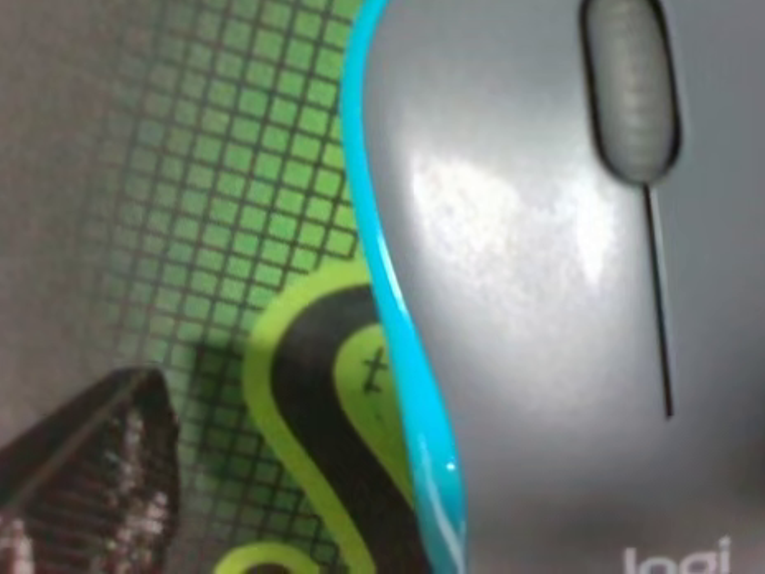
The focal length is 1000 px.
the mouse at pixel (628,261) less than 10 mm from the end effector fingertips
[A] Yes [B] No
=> [B] No
